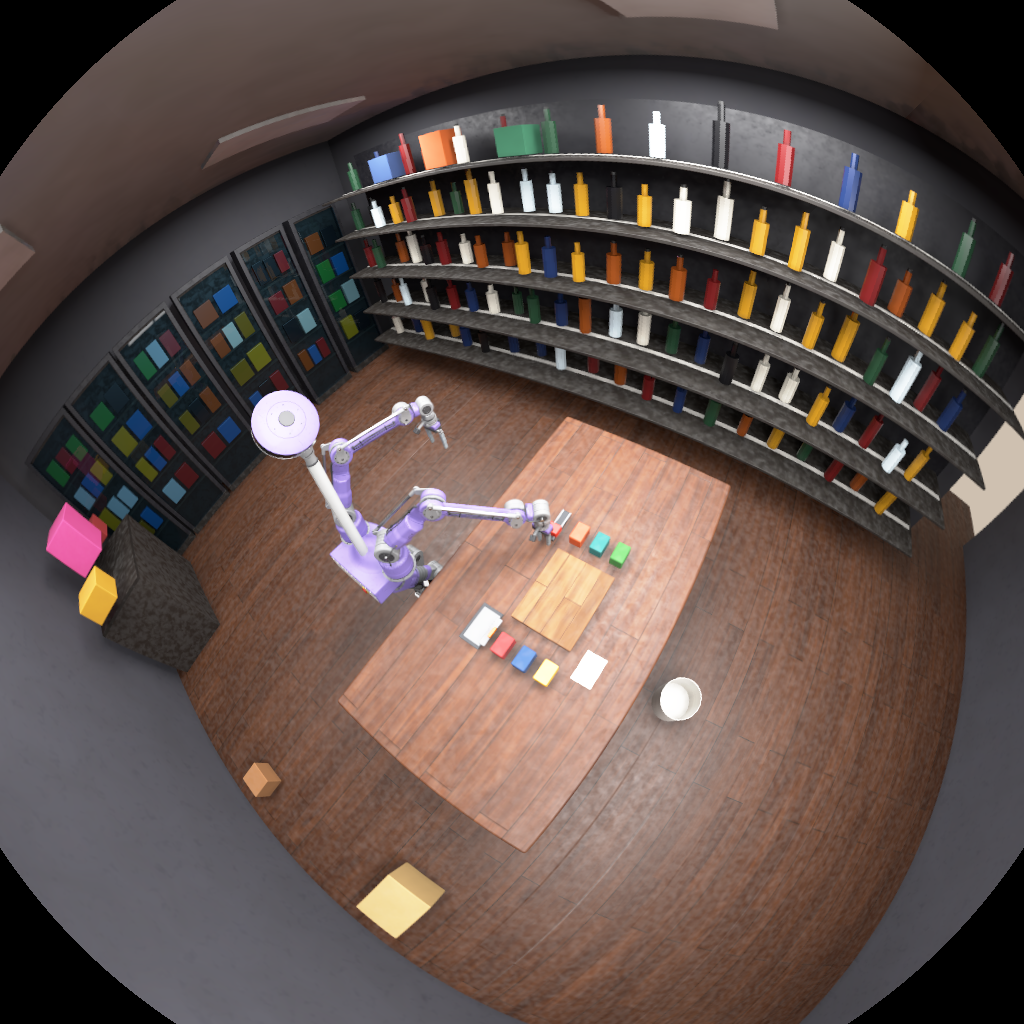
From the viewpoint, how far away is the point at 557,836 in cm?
149.7

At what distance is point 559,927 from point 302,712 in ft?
7.219

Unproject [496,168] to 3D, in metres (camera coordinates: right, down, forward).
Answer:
(-0.119, -2.627, 1.956)

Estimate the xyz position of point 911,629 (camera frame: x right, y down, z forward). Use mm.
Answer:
(3230, 950, 1597)

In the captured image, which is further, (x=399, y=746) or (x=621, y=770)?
(x=621, y=770)

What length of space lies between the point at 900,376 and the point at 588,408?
2.592 meters

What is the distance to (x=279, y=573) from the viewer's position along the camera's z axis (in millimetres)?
2707

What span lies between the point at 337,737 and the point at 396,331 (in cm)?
409.4

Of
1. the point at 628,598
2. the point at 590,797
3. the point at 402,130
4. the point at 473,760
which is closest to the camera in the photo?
the point at 473,760

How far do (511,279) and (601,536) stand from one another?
196.4 centimetres

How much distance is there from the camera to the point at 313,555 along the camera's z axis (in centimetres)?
276.1

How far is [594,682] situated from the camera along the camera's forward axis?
1268 millimetres

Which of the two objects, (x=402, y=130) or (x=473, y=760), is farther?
(x=402, y=130)

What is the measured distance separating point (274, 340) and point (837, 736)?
6337mm

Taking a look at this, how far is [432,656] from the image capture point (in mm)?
1409

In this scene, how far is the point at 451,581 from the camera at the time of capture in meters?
1.587

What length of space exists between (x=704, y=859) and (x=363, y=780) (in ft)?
7.022

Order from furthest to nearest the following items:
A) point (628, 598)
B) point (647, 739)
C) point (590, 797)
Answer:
1. point (647, 739)
2. point (590, 797)
3. point (628, 598)

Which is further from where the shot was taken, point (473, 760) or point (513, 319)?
point (513, 319)

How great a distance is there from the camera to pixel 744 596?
6.924ft

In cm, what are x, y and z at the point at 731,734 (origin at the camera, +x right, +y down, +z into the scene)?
(131.2, 133.0, 165.2)

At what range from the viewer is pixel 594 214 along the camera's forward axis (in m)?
1.845

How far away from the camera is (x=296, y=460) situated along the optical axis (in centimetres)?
346.8
